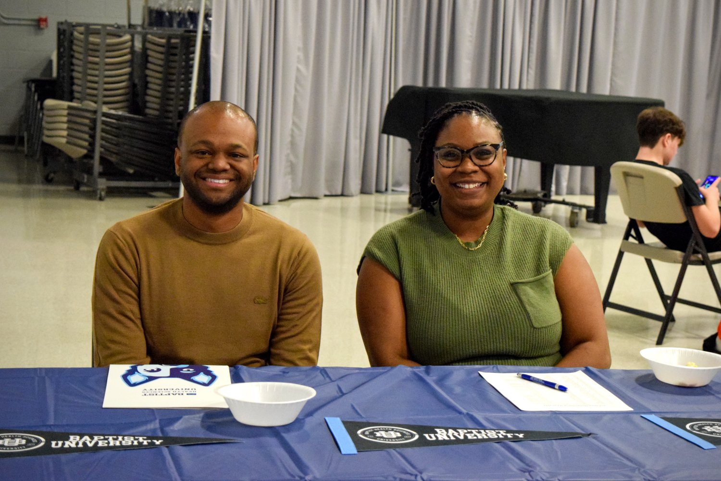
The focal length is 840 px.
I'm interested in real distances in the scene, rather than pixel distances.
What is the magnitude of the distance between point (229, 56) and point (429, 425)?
18.5 ft

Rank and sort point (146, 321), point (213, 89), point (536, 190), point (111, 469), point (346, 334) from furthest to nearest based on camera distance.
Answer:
point (536, 190) > point (213, 89) > point (346, 334) > point (146, 321) > point (111, 469)

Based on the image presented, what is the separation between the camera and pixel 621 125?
6180 mm

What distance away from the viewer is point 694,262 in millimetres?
3711

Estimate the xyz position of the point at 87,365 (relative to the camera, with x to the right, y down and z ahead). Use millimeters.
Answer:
(-1020, 466, 3137)

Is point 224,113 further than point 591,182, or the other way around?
point 591,182

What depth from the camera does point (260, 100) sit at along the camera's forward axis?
22.6 ft

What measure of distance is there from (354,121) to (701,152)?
13.3 ft

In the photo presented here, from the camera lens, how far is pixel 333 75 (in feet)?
25.4

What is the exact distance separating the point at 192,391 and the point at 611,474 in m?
0.65

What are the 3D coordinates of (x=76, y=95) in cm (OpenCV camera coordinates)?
(-250, -127, 739)

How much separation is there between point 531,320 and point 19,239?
168 inches

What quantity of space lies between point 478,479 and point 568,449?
0.59 ft

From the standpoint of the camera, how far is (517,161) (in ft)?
27.7

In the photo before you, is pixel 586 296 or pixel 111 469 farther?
pixel 586 296

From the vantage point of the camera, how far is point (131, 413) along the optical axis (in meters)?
1.26

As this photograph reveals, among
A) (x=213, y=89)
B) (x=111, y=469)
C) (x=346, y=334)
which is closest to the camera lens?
(x=111, y=469)

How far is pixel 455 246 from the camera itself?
1.89 m

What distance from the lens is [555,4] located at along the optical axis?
27.6 ft

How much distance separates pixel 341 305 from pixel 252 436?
2934 mm

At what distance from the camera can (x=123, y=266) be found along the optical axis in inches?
70.7

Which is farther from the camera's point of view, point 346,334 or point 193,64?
point 193,64

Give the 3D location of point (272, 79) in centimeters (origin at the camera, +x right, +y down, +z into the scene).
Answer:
(-74, -135, 704)
